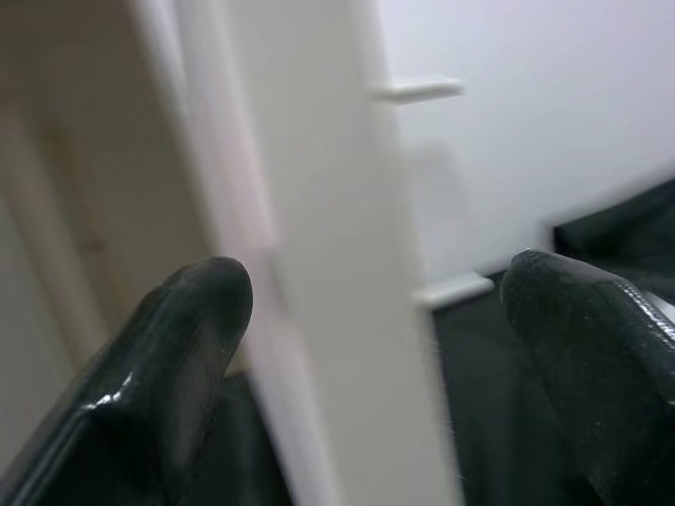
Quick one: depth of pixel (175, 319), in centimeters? about 6.8 cm
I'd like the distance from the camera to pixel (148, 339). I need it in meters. about 0.063 m
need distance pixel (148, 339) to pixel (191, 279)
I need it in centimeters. about 1.8 cm
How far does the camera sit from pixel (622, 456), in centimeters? about 6.2 cm
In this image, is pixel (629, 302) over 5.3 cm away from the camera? yes
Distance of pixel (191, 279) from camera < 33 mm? no
